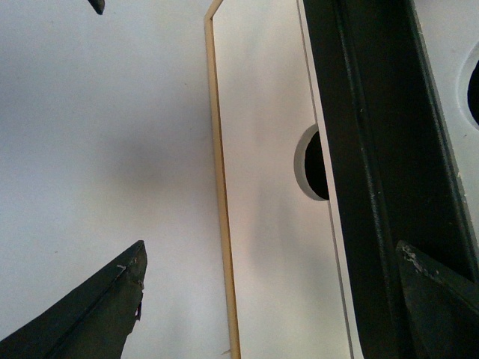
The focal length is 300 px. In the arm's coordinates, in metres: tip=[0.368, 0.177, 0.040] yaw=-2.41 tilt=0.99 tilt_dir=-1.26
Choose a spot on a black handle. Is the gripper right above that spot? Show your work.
Black handle: at (374, 187)
Spot straight below the gripper: (147, 268)
Gap right in the image ~ 0.018 m
Gap up in the image ~ 0.017 m
Image right, in the arm's axes = (cos(yaw), sin(yaw)) = (cos(-2.41), sin(-2.41)) = (-0.744, -0.668)
Image up, in the arm's axes = (-sin(yaw), cos(yaw)) = (0.668, -0.744)
Move = gap right * image right + gap up * image up = 0.018 * (-0.744, -0.668) + 0.017 * (0.668, -0.744) = (-0.002, -0.025) m
New position = tip + move = (0.368, 0.177) + (-0.002, -0.025) = (0.366, 0.152) m
Length of the move = sqrt((-0.002)**2 + (-0.025)**2) = 0.025 m
Lined up (within 0.02 m)? 0.025 >= 0.02, so no
